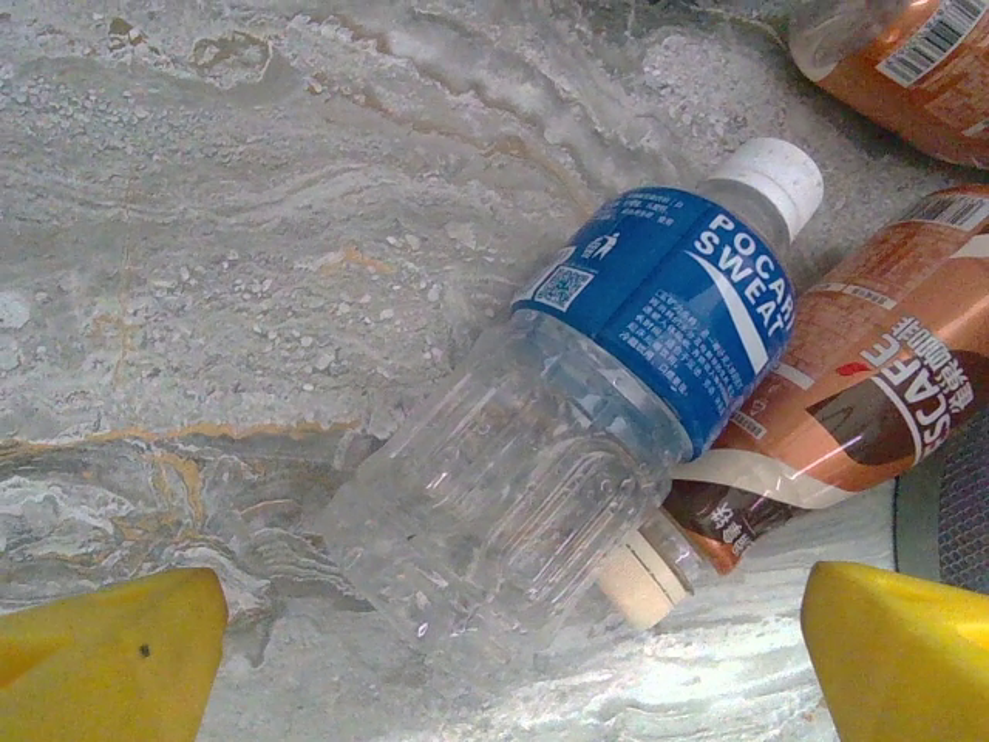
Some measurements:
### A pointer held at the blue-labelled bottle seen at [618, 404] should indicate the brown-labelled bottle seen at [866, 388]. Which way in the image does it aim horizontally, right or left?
right

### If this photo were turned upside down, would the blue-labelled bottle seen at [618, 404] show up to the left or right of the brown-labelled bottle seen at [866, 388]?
right

